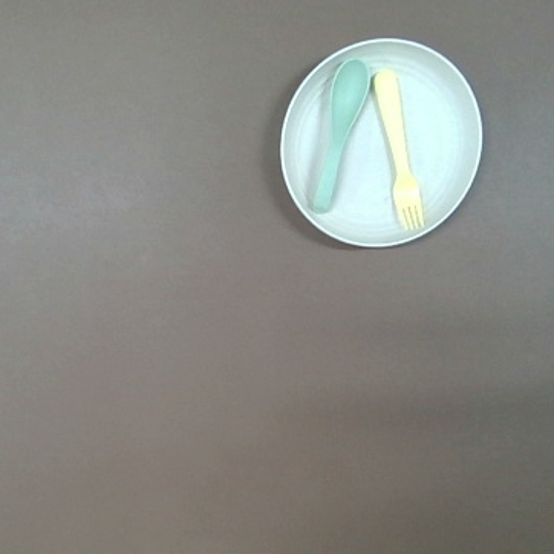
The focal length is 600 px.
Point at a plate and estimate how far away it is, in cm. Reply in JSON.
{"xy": [381, 141], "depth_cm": 61.1}
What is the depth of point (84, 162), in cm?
63.0
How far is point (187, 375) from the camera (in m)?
0.665
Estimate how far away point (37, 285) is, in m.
0.656
